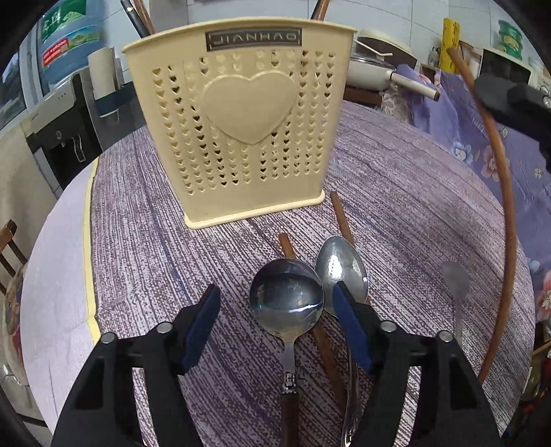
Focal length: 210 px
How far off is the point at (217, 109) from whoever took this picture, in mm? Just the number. 104
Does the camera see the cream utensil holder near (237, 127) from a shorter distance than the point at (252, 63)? no
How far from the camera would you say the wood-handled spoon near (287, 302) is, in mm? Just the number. 105
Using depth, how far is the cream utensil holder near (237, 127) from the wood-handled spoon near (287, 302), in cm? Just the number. 10.6
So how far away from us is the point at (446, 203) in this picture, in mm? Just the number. 197
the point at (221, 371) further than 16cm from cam no
